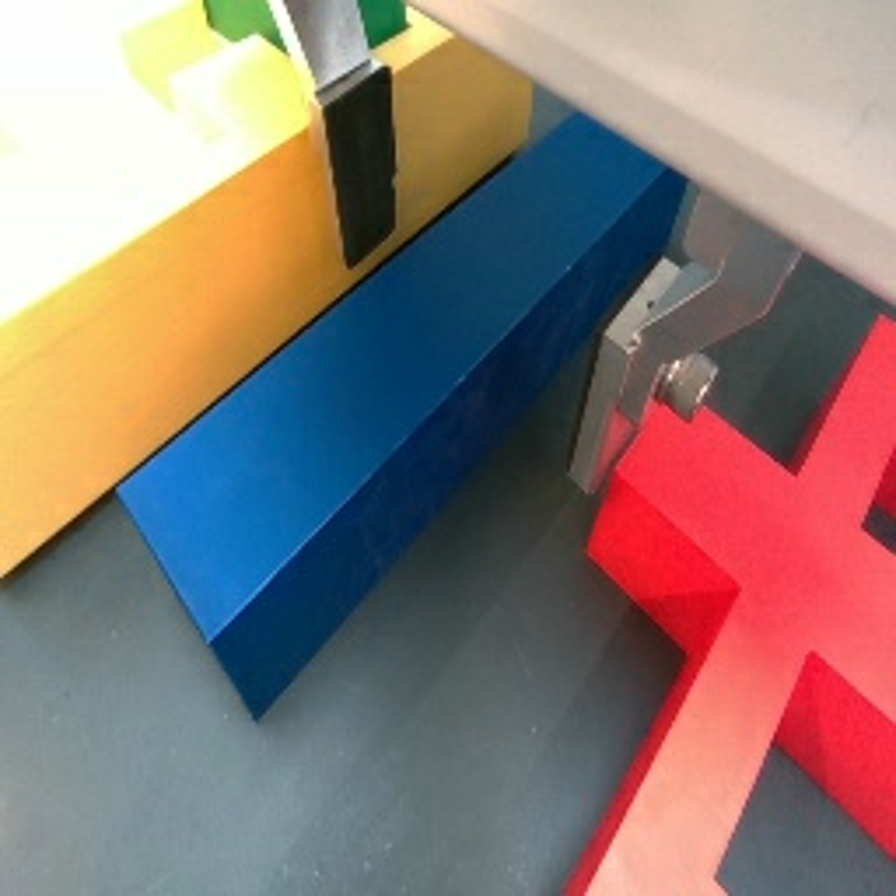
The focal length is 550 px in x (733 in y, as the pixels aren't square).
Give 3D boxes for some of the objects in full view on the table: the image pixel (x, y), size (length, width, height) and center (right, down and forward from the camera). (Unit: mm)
blue rectangular block: [271, 516], [182, 38, 37], [6, -23, 163] mm

